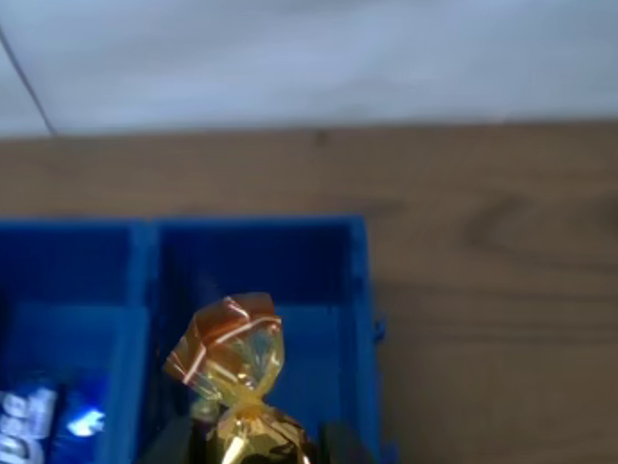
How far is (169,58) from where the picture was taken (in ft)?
1.098

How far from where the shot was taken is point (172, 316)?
0.884ft

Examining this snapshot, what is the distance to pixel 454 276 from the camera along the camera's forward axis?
346mm

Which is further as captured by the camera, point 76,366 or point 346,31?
point 346,31

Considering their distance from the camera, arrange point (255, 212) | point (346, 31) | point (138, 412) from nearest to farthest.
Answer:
point (138, 412), point (346, 31), point (255, 212)

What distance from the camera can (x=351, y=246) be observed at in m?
0.258

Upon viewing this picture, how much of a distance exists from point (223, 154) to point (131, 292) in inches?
6.47

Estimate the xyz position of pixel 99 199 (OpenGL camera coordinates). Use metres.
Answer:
(-0.134, 0.020, -0.366)

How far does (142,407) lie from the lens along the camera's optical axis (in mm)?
220

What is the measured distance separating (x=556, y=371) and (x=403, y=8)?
208 millimetres

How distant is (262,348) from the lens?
10.9cm

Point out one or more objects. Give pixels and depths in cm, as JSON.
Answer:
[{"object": "gold candy", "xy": [240, 387], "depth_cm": 10.5}]

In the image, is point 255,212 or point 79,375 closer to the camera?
point 79,375

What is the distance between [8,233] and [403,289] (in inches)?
8.30

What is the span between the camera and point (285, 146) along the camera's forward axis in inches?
15.52

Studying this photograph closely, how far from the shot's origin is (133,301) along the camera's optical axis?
0.242 m

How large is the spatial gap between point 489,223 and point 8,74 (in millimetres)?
303

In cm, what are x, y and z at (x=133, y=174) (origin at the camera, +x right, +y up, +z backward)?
(-11.5, 3.7, -37.7)
